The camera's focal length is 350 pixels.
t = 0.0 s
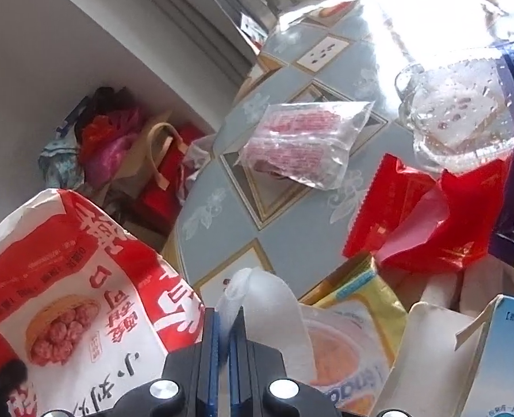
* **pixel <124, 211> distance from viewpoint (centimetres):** 113.1
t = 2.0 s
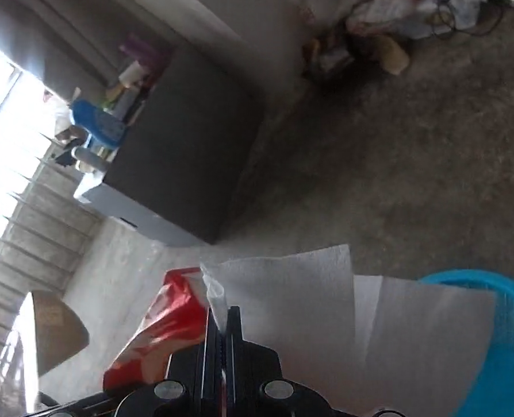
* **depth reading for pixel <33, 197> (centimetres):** 199.6
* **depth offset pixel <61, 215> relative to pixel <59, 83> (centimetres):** 100.7
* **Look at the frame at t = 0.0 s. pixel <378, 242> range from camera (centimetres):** 20.6
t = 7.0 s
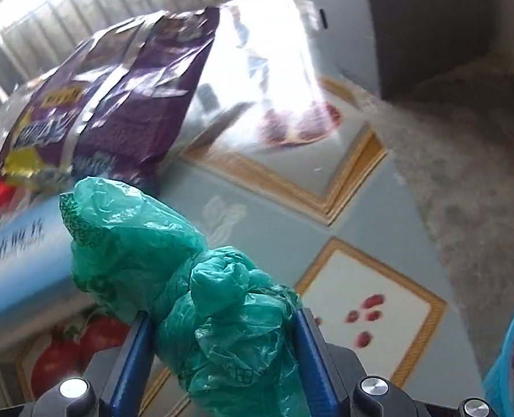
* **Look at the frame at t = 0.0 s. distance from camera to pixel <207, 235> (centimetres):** 32.1
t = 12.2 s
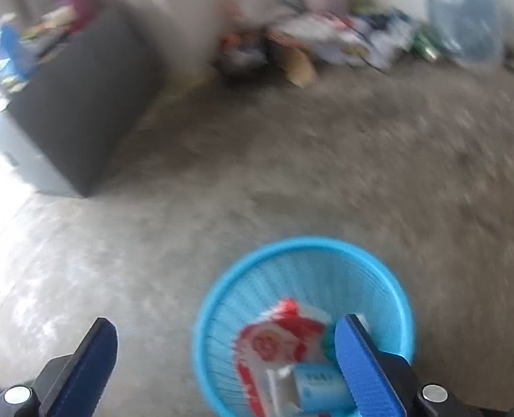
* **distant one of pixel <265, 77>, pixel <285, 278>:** pixel <265, 77>
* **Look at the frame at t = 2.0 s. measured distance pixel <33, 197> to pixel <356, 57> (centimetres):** 208.2
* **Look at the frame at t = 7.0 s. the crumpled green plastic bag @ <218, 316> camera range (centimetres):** 9.8
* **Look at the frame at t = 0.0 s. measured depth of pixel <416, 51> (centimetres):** 28.8
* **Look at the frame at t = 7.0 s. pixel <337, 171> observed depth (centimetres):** 20.9
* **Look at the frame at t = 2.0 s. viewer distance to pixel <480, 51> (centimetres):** 69.5
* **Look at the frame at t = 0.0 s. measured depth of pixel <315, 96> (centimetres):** 34.9
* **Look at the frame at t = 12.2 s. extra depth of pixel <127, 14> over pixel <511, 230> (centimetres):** 56.3
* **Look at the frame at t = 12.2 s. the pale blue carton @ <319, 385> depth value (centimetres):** 44.3
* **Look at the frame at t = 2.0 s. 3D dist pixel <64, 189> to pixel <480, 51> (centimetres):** 233.9
